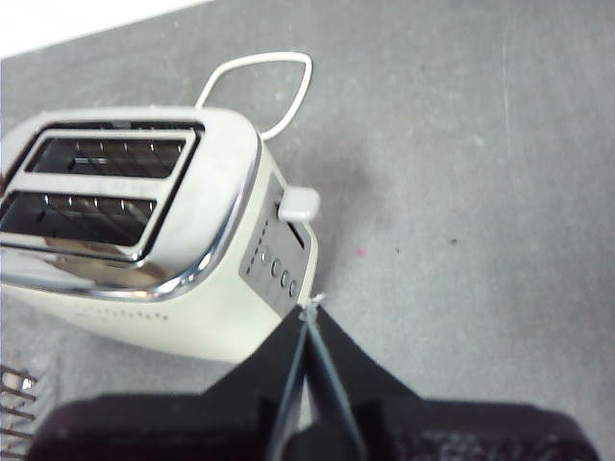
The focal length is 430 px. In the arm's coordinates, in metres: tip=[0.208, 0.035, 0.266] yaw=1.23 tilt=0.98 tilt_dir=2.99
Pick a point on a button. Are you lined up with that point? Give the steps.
Button: at (276, 268)
Spot straight below the gripper: (400, 438)
Error right in the image: about -0.070 m
Error up in the image: about 0.101 m
Image right, in the arm's axes = (cos(yaw), sin(yaw)) = (cos(1.23), sin(1.23)) = (0.334, 0.942)
Image up, in the arm's axes = (-sin(yaw), cos(yaw)) = (-0.942, 0.334)
Move = error right * image right + error up * image up = -0.070 * (0.334, 0.942) + 0.101 * (-0.942, 0.334) = (-0.119, -0.032) m
Goal = tip + move = (0.208, 0.035) + (-0.119, -0.032) = (0.089, 0.003) m
Length of the move = sqrt((-0.119)^2 + (-0.032)^2) = 0.123 m
Lined up (within 0.02 m)? 0.123 >= 0.02, so no
